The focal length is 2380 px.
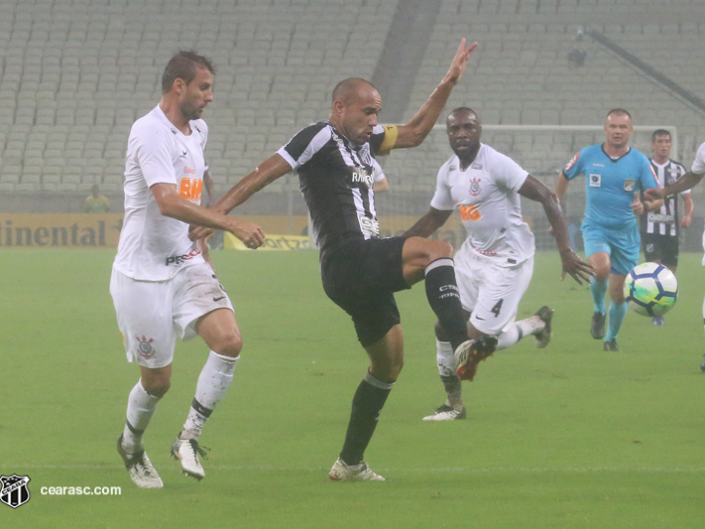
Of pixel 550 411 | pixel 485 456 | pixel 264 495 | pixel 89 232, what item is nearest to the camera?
pixel 264 495

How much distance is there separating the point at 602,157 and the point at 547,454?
11172 millimetres

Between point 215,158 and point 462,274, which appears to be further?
point 215,158

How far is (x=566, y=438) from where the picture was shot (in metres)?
14.1

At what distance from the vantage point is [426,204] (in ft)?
187

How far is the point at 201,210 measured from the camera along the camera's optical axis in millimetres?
10438

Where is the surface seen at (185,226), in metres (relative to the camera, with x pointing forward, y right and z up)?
(11.74, -0.82, 0.19)

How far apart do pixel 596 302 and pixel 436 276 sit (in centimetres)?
1354

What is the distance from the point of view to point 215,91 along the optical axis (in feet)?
233

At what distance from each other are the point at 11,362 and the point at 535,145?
124ft

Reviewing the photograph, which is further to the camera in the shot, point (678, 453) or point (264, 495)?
point (678, 453)

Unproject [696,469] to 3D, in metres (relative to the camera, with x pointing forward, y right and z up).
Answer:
(12.09, 1.75, -1.04)

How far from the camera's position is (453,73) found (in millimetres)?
12796

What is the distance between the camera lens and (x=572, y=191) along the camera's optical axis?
181 ft

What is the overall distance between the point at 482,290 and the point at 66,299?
1592cm

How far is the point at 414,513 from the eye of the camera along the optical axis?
33.8 ft

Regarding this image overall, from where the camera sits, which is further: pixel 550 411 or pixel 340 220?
pixel 550 411

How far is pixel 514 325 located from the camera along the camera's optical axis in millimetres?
16467

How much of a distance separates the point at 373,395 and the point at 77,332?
1373 cm

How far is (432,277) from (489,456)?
2907 millimetres

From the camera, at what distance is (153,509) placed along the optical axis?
10.5 m

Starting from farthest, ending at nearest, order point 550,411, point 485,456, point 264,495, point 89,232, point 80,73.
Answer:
point 80,73 > point 89,232 > point 550,411 > point 485,456 > point 264,495

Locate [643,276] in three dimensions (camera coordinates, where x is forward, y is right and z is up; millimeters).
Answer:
(21372, 2607, -107)
